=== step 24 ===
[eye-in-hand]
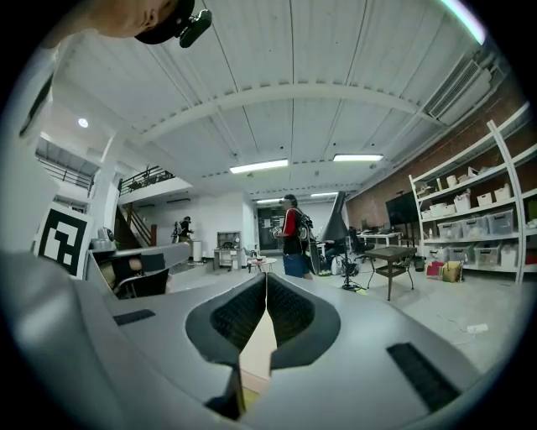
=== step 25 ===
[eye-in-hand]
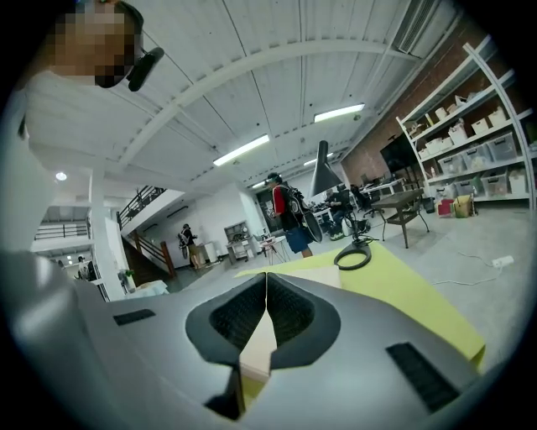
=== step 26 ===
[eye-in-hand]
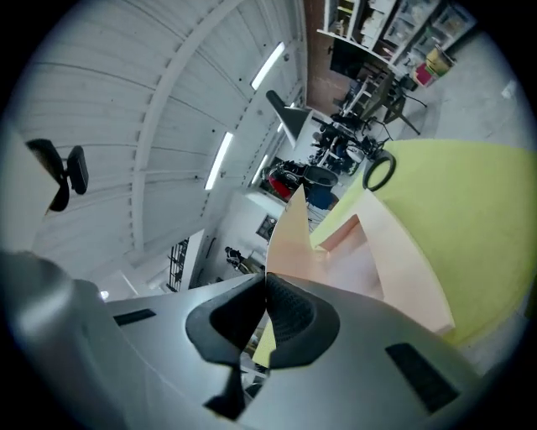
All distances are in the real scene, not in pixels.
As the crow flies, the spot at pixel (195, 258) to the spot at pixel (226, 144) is 4.17 meters.
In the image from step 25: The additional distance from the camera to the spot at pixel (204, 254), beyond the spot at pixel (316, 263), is 3.79 meters.
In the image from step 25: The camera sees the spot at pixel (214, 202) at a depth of 4.62 meters.
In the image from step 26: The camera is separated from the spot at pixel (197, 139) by 1.94 meters.
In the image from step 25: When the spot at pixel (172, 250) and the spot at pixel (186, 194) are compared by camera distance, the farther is the spot at pixel (172, 250).
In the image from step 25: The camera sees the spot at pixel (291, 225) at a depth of 1.69 meters.
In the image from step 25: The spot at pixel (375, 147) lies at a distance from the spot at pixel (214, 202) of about 6.10 meters.
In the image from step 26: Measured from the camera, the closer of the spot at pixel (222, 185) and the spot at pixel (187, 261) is the spot at pixel (222, 185).
